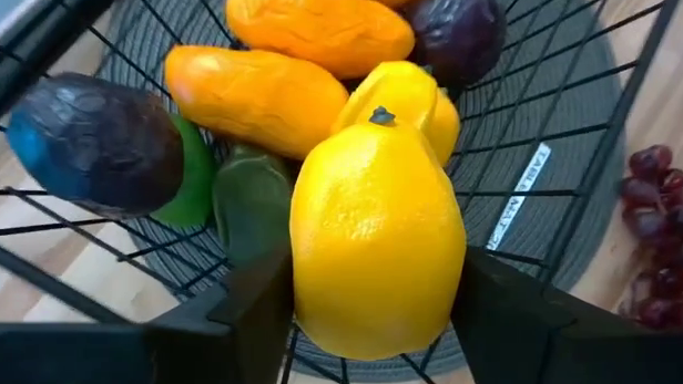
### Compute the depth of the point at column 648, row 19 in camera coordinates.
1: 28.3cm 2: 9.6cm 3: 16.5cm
1

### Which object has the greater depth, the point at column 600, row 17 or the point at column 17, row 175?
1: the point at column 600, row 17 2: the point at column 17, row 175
1

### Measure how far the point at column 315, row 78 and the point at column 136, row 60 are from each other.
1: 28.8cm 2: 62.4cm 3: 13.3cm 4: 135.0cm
3

